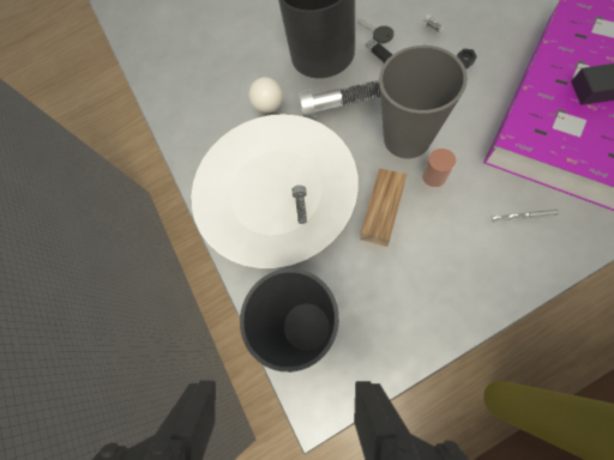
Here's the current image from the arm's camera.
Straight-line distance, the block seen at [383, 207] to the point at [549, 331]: 83.3 cm.
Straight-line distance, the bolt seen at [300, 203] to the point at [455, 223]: 15.8 cm.
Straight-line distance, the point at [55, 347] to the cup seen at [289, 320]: 34.5 cm.
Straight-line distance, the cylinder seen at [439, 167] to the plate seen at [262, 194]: 18.6 cm.
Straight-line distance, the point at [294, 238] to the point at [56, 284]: 41.0 cm.
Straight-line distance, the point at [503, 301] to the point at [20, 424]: 50.0 cm.
